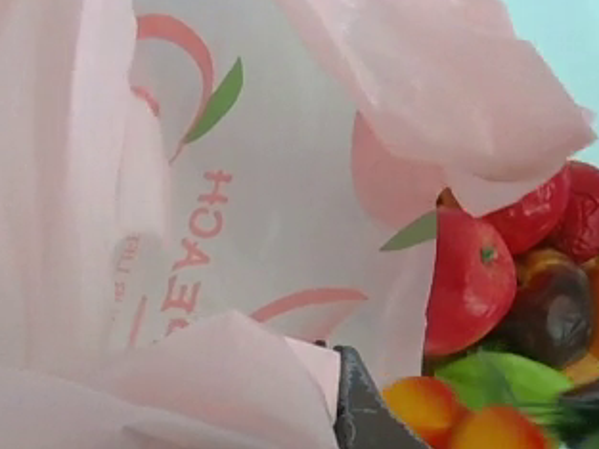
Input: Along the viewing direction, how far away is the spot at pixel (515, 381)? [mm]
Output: 391 mm
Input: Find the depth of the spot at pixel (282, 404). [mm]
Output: 107 mm
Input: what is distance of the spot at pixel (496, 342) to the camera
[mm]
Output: 415 mm
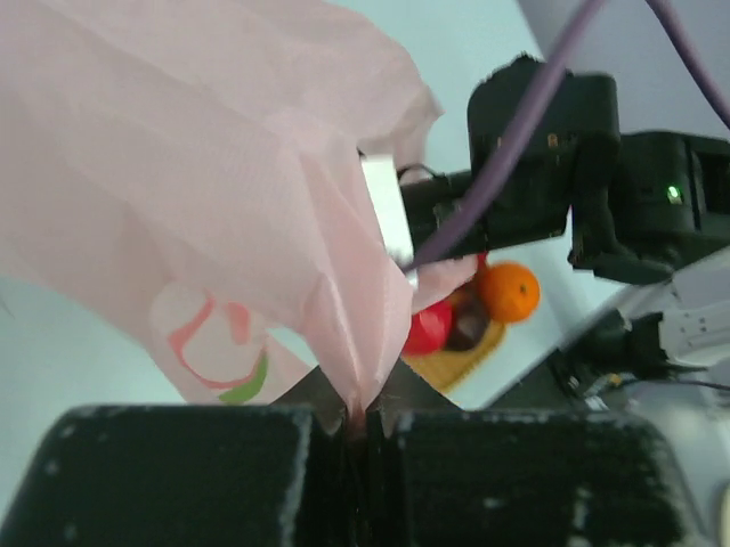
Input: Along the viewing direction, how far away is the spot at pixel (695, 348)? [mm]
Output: 513 mm
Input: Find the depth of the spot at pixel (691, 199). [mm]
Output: 243 mm
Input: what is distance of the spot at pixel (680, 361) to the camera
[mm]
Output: 531 mm
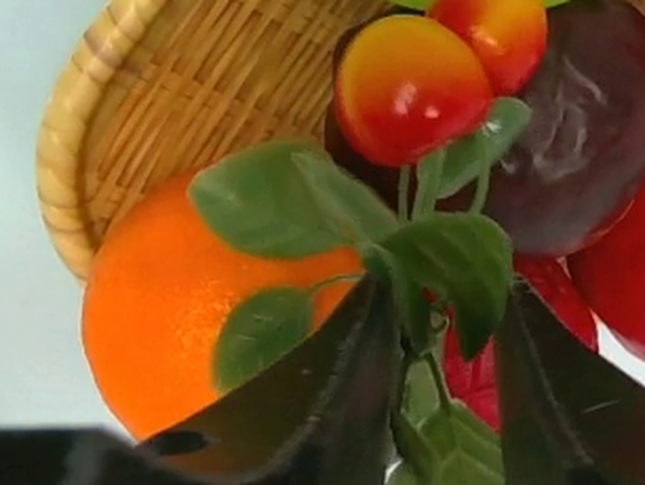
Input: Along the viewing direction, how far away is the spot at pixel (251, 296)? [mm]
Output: 167 mm
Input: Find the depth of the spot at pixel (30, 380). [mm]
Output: 256 mm
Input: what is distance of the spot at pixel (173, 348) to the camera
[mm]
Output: 172 mm
